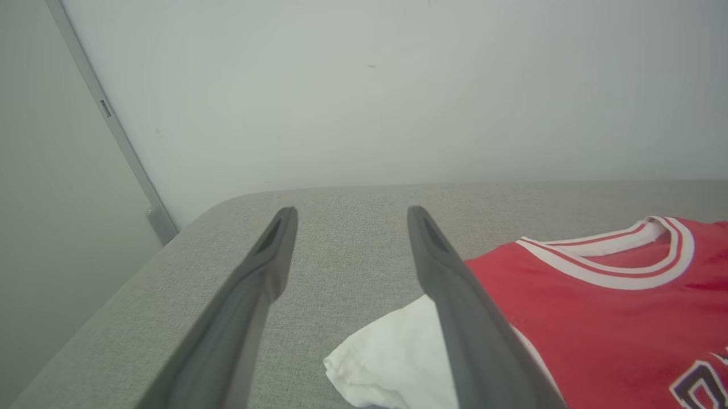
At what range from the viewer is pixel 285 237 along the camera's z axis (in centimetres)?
8.9

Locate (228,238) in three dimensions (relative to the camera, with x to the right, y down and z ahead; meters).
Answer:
(-0.173, 0.054, 0.362)

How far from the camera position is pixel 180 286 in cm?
29.9

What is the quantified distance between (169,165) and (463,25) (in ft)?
2.364

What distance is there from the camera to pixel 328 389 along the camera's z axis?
18.9cm

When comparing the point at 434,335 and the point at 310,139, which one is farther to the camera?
the point at 310,139

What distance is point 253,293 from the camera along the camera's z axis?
71 millimetres

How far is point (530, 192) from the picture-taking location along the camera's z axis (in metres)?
0.369

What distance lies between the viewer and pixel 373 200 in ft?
1.310

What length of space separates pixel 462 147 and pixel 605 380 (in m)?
0.442

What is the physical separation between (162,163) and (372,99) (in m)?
0.555

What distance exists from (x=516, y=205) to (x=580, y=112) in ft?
0.967

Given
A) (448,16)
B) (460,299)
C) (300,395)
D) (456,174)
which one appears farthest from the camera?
(456,174)

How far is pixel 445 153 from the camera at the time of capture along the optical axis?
22.02 inches

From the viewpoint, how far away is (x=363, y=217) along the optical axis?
1.175 feet

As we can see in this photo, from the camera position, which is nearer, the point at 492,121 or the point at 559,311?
the point at 559,311

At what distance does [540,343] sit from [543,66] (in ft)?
1.497

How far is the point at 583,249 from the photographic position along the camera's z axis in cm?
25.7

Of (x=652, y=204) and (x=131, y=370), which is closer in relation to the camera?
(x=131, y=370)

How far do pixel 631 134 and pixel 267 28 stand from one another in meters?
0.687

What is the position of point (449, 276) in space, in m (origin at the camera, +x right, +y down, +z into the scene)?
(0.023, 0.021, 0.073)

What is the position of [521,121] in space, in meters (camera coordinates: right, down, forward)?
(0.293, -0.140, 0.506)

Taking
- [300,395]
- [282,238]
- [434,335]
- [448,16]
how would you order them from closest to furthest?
[282,238] < [300,395] < [434,335] < [448,16]
